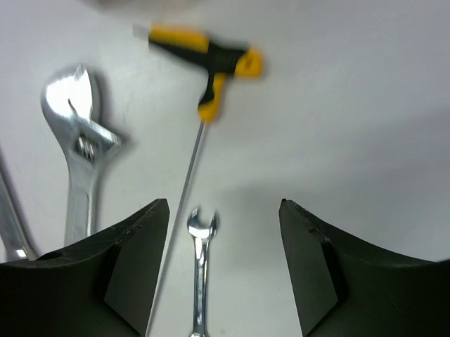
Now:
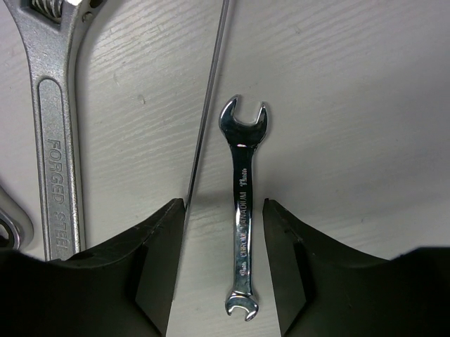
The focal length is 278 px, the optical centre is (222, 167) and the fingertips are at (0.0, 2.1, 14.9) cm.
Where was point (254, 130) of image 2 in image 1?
[209, 227]
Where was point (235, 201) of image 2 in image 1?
[195, 273]
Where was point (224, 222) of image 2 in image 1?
[188, 286]
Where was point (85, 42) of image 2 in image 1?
[105, 173]
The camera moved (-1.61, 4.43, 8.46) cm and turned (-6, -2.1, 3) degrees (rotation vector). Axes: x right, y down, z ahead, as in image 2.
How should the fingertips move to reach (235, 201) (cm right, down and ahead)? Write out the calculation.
In image 1: (195, 273)
Lens distortion: small
With the camera's turn undone = (195, 273) rotated by (6, 2.1, -3) degrees = (211, 242)
Disparity in y = 242 - 201 = 41 px
Pixels from centre = 242 - 167 = 75 px
Depth = (focal length * move down - pixels from centre * move ahead) / disparity = (278 * 4.43 - 75 * 8.46) / 41 = (1231.54 - 634.5) / 41 = 597.04 / 41 = 14.6 cm
Right of the camera = (x - centre x) * depth / focal length = (235 - 222) * 14.6 / 278 = 0.7 cm
Down from the camera = (y - centre y) * depth / focal length = (201 - 167) * 14.6 / 278 = 1.8 cm
From the fingertips = (right, down, depth) - fingertips = (0.7, 1.8, 14.6) - (0.0, 2.1, 14.9) = (0.7, -0.3, -0.3) cm
Would the fingertips close on that exact spot? yes
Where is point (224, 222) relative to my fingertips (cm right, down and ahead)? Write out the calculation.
In image 1: (188, 286)
Lens distortion: small
With the camera's turn undone = (188, 286) rotated by (6, 2.1, -3) degrees = (205, 254)
Disparity in y = 254 - 222 = 32 px
Pixels from centre = 254 - 167 = 87 px
Depth = (focal length * move down - pixels from centre * move ahead) / disparity = (278 * 4.43 - 87 * 8.46) / 32 = (1231.54 - 736.02) / 32 = 495.52 / 32 = 15.5 cm
Right of the camera = (x - centre x) * depth / focal length = (224 - 222) * 15.5 / 278 = 0.1 cm
Down from the camera = (y - centre y) * depth / focal length = (222 - 167) * 15.5 / 278 = 3.1 cm
From the fingertips = (right, down, depth) - fingertips = (0.1, 3.1, 15.5) - (0.0, 2.1, 14.9) = (0.1, 1.0, 0.6) cm
Would the fingertips close on that exact spot? maybe
